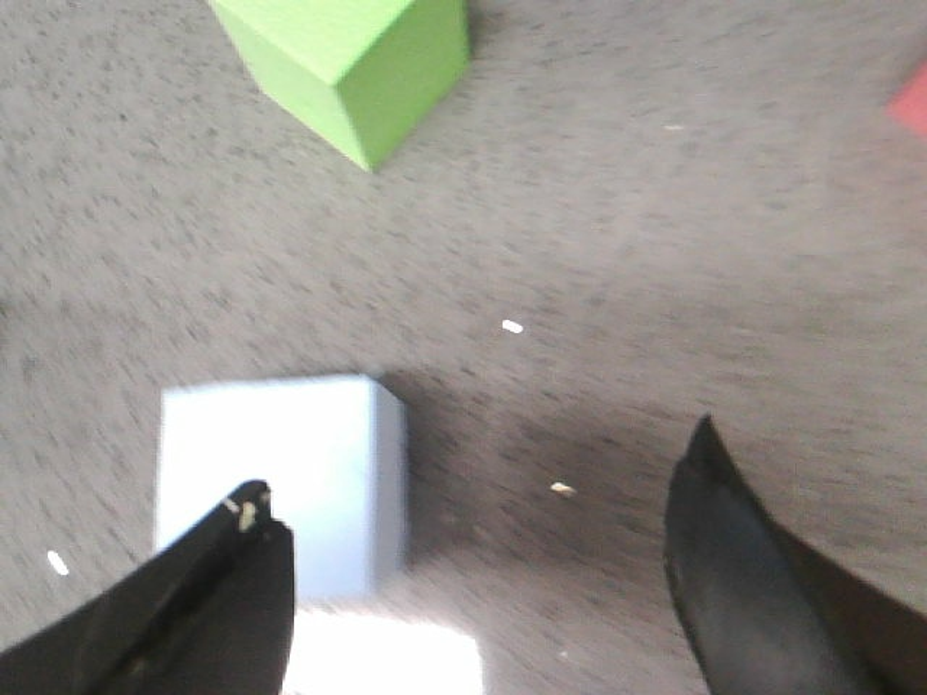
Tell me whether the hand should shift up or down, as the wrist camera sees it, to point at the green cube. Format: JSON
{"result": "up"}
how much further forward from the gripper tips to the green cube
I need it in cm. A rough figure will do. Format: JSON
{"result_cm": 14}
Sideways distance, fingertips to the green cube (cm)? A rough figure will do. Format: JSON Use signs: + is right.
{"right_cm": -4}
